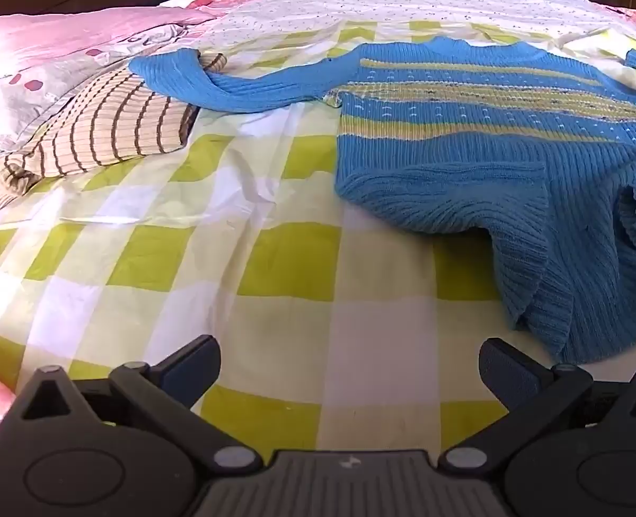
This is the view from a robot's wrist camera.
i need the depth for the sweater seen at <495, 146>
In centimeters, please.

That's 24.5 centimeters.

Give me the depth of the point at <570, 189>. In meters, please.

It's roughly 0.216 meters from the lens.

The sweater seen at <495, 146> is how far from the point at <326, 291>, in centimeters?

About 15.4 centimeters apart.

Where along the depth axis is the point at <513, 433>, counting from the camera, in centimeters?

Looks like 6.3 centimeters.

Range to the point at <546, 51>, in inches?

17.0 inches, roughly.

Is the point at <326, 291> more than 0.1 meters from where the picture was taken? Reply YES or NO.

YES

